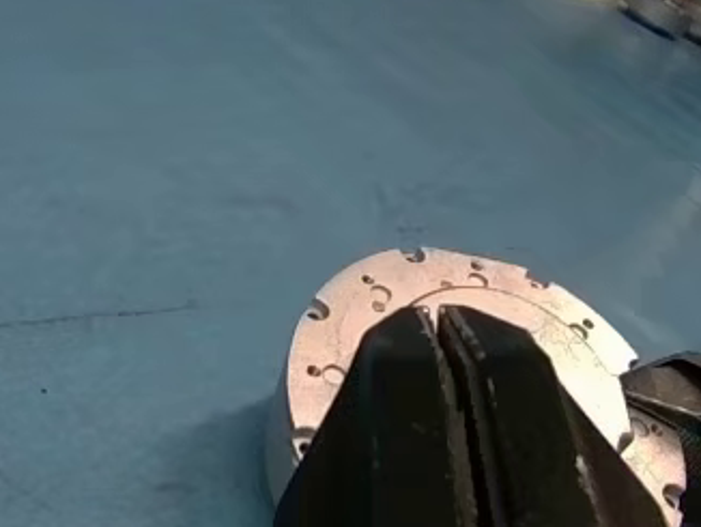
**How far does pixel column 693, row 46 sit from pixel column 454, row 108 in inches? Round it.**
22 inches

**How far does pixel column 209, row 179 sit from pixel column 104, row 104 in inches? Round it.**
2 inches

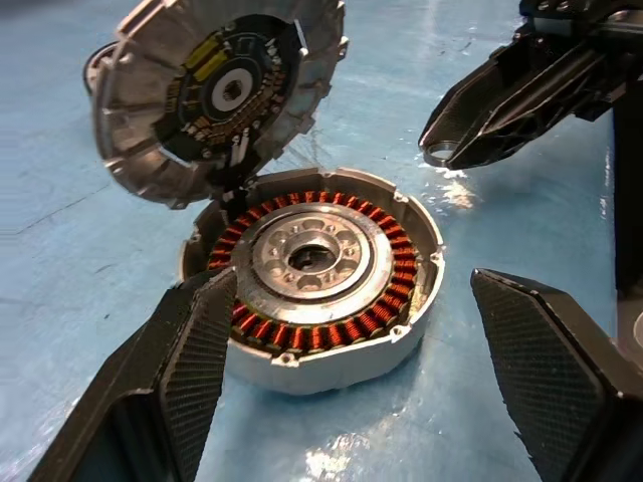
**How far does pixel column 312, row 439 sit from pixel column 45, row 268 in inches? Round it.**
6 inches

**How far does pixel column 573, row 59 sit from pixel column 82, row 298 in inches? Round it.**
9 inches

